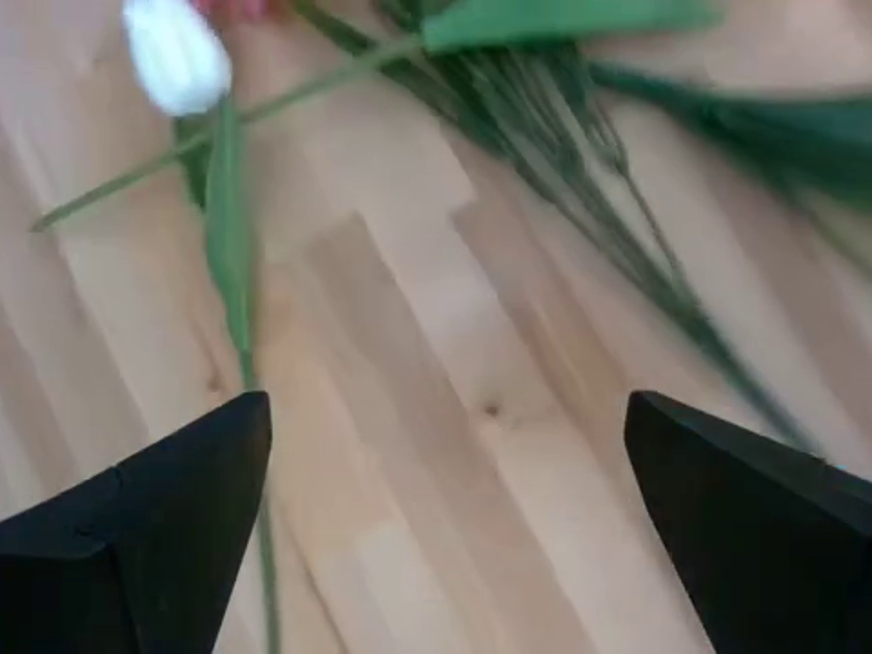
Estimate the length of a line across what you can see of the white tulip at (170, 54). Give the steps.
Physical size ≈ 3.4 cm
Edge pixels: (134, 62), (222, 45)
Apparent size = √((222 - 134)² + (62 - 45)²) = 90 px
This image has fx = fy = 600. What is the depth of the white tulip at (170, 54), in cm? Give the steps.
Distance from the camera = focal length × physical size / apparent size = 600 × 3.4 / 90 = 22.7 cm
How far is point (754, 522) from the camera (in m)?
0.075
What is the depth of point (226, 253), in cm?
23.6
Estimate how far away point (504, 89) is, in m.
0.216
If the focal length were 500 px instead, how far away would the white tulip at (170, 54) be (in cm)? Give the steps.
Distance from the camera = focal length × physical size / apparent size = 500 × 3.4 / 90 = 18.9 cm
